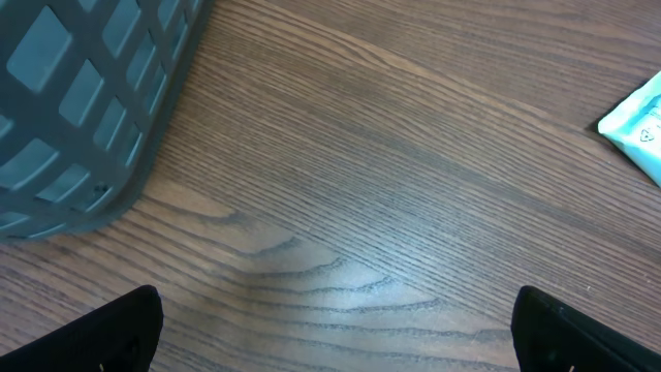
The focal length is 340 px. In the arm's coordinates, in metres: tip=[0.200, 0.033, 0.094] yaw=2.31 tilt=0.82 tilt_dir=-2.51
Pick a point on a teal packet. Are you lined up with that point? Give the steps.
Teal packet: at (630, 125)
Spot straight below the gripper: (309, 308)
Offset right in the picture ≈ 0.236 m
Offset up in the picture ≈ 0.130 m
Picture right, in the arm's axes = (cos(yaw), sin(yaw)) = (cos(2.31), sin(2.31)) = (-0.674, 0.739)
Picture up, in the arm's axes = (-sin(yaw), cos(yaw)) = (-0.739, -0.674)
Move = offset right * picture right + offset up * picture up = 0.236 * (-0.674, 0.739) + 0.130 * (-0.739, -0.674) = (-0.255, 0.087) m
New position = tip + move = (0.200, 0.033) + (-0.255, 0.087) = (-0.055, 0.120) m
Distance to move = sqrt((-0.255)^2 + 0.087^2) = 0.269 m
Lined up (within 0.02 m)? 0.269 >= 0.02, so no
